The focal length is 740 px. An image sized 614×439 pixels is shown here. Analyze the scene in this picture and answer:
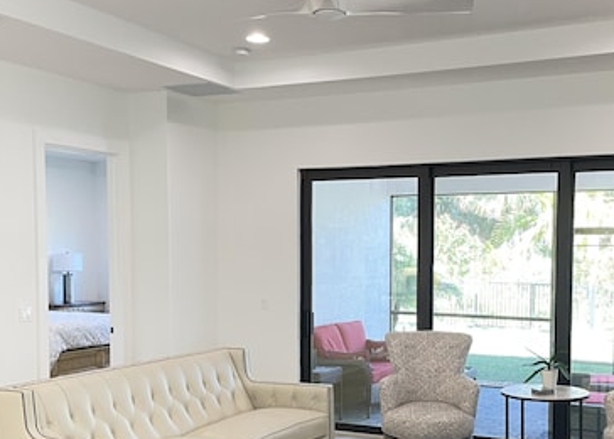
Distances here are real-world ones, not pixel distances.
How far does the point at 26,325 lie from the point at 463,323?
10.9 ft

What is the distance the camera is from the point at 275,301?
663cm

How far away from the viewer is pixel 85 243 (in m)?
10.4

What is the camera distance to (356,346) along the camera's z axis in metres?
6.39

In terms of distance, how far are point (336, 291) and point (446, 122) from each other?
1.75 m

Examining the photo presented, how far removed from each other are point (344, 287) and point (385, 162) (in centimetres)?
116

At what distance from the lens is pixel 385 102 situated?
617 centimetres

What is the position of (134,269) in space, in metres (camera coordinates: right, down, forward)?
(-1.47, 0.43, 6.45)

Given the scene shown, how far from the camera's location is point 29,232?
5.54m

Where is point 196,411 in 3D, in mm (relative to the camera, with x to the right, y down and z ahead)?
(-701, 1220, 4696)

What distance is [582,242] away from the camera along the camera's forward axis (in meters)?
5.41

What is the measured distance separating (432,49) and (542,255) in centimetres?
177

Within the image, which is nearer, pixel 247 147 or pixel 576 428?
pixel 576 428

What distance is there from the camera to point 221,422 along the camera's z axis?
4653 mm

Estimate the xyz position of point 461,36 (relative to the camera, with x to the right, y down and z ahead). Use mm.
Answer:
(1092, -1285, 5247)

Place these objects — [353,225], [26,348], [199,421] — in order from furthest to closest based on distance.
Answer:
[353,225] → [26,348] → [199,421]

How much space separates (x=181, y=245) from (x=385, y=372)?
6.78 feet

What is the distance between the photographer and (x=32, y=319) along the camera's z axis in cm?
553

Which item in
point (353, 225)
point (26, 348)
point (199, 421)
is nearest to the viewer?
point (199, 421)

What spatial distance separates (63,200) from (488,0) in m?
7.24

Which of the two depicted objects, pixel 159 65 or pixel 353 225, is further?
pixel 353 225

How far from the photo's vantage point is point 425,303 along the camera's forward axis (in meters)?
6.04

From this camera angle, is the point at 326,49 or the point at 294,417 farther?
the point at 326,49
